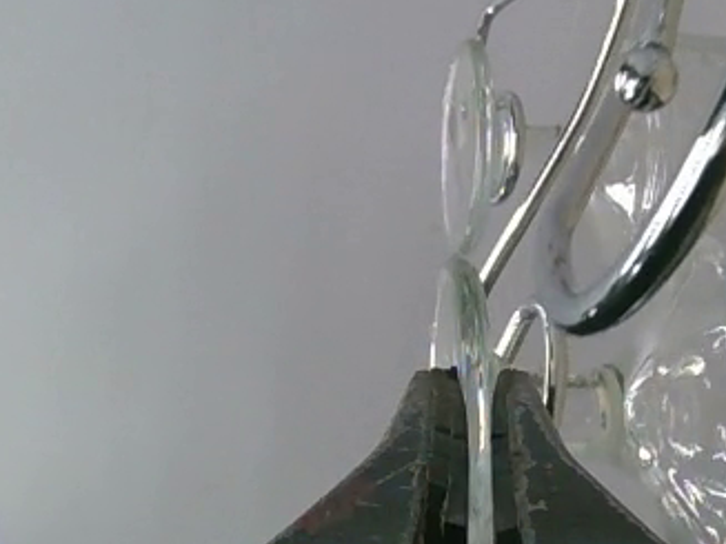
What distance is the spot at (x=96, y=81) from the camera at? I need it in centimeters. Around 48.8 cm.
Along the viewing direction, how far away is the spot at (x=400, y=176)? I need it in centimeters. It's roughly 49.6 cm from the lens.
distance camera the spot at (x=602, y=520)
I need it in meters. I'd say 0.085 m.
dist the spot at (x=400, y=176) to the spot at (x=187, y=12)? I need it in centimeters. Roughly 12.9 cm in a straight line.
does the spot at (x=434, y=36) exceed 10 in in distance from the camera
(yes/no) Yes
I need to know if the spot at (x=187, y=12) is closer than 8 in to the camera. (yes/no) No
